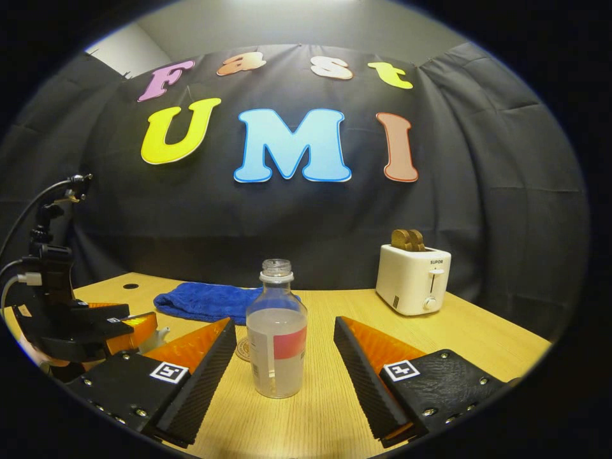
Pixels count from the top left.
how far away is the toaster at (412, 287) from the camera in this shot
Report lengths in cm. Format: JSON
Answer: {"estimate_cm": 37.0}
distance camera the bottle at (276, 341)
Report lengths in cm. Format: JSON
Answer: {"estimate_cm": 15.0}
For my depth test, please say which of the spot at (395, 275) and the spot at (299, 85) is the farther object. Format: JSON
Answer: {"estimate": "spot at (299, 85)"}
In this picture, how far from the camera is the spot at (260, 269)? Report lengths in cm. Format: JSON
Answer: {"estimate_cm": 56.7}
